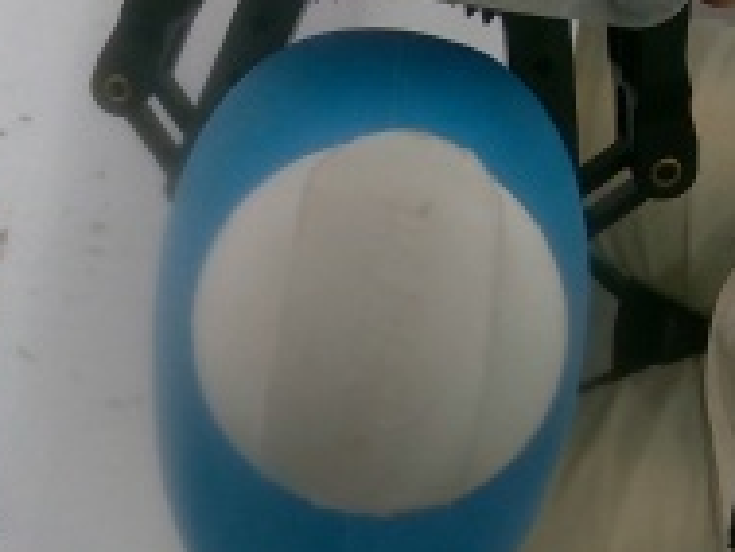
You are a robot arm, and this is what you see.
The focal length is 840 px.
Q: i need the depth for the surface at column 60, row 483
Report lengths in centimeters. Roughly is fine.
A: approximately 35 centimeters
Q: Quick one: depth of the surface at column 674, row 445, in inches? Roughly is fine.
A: approximately 20 inches
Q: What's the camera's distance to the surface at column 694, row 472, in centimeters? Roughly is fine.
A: approximately 49 centimeters
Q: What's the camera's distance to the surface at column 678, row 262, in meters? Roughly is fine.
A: approximately 0.53 meters
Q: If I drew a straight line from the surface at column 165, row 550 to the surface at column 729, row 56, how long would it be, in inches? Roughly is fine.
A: approximately 16 inches
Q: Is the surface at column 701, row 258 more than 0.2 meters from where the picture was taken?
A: yes
